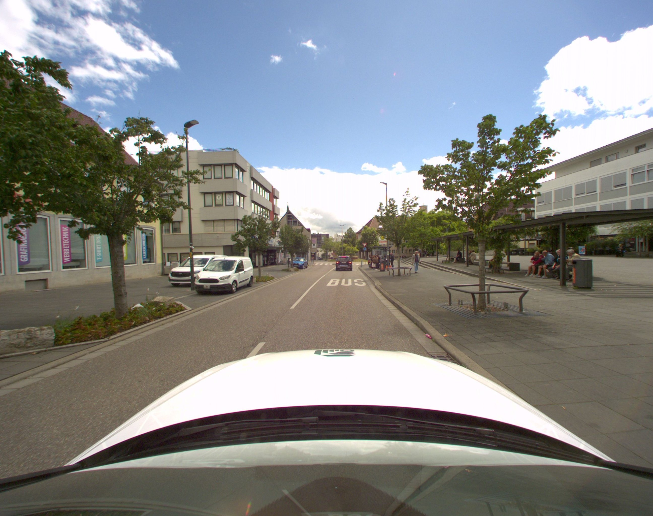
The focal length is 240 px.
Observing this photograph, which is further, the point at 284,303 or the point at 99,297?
the point at 99,297

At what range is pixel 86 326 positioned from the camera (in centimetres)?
518

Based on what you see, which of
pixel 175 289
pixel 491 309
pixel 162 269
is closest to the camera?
pixel 491 309

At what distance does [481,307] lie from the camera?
6.37 metres

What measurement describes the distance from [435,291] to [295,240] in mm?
22255

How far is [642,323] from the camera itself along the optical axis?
4560 mm

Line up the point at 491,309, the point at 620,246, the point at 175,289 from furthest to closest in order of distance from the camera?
1. the point at 620,246
2. the point at 175,289
3. the point at 491,309

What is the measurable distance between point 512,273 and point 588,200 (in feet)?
103

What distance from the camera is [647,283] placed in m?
9.13

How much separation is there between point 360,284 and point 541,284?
319 inches

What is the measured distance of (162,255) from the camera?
2055cm

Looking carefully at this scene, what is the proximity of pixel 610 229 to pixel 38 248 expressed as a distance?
5151cm

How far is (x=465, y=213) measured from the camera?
6431 millimetres

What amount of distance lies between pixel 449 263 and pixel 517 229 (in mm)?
10450

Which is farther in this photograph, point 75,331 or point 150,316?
point 150,316

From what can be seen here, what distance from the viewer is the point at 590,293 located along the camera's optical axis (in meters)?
7.45

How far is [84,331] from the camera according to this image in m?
5.07

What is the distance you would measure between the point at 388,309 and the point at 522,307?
11.2 feet

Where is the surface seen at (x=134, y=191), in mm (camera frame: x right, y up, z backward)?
(-5576, 1815, -6944)

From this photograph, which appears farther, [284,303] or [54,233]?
[54,233]

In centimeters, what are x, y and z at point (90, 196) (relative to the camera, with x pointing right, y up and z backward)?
(-496, 123, -503)

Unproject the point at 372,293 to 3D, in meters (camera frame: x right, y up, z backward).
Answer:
(1.80, -1.57, -10.51)

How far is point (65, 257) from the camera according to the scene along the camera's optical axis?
43.5 feet
